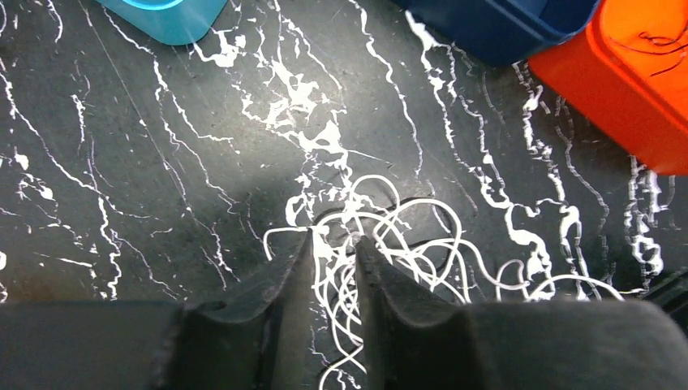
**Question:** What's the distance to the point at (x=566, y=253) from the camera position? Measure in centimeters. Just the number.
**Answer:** 28.7

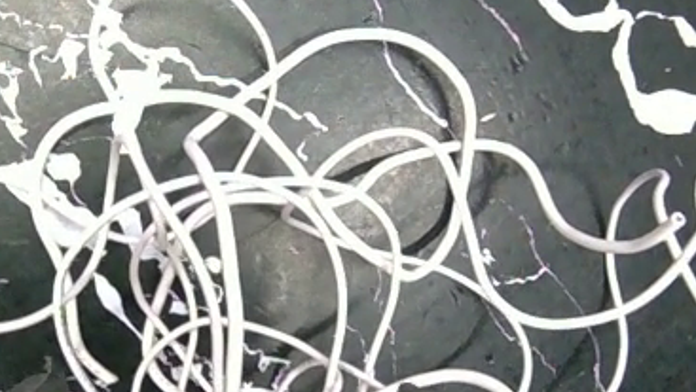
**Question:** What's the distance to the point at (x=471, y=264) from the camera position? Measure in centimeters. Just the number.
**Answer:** 22.3

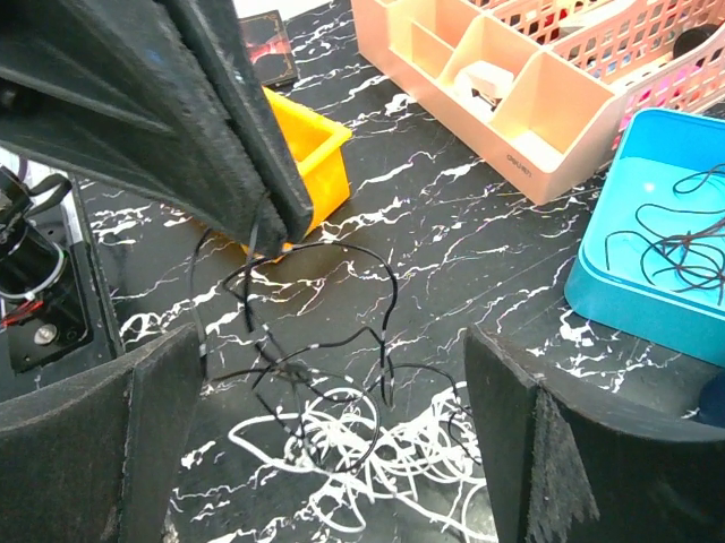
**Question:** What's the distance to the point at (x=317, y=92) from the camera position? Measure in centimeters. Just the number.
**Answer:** 57.9

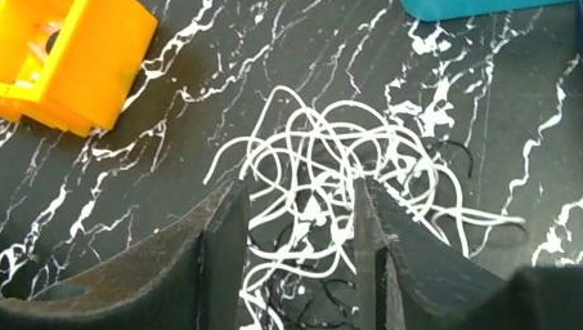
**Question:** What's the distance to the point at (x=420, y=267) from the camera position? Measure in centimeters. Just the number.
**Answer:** 8.5

